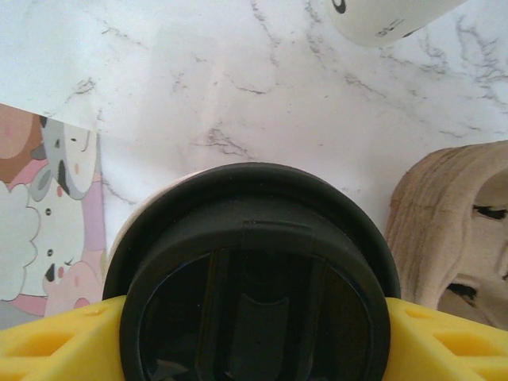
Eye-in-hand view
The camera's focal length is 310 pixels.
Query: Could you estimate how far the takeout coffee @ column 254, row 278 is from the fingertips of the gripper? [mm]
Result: 23 mm.
